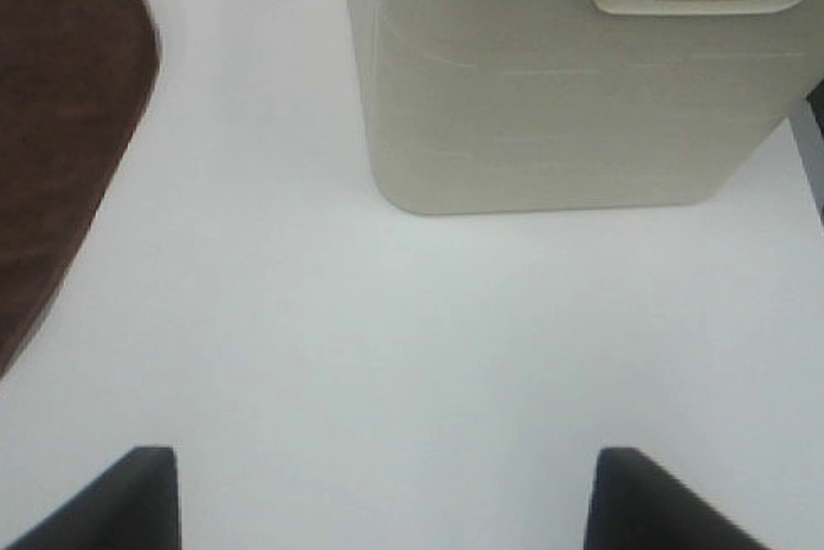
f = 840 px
the cream bin at (602, 83) distance from fingertips (mm) = 302
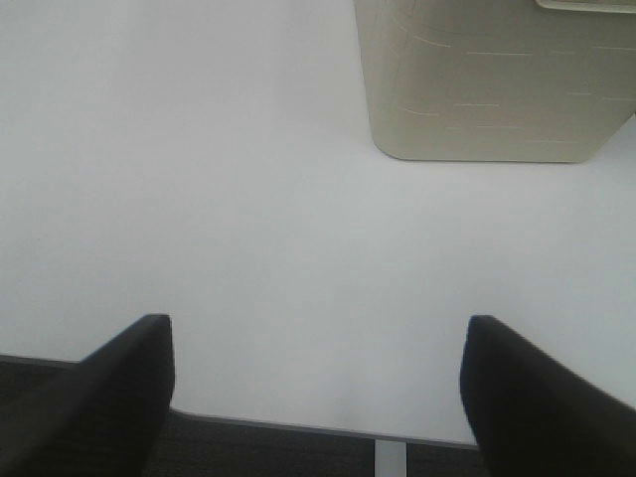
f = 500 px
the beige basket at (487, 89) distance from fingertips (mm) = 313
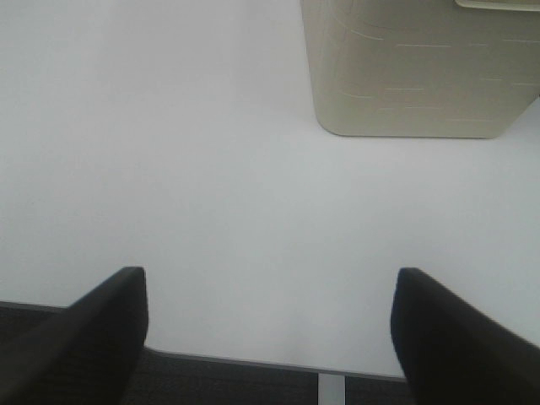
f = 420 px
the beige bin at (413, 77) distance from fingertips (mm) = 313
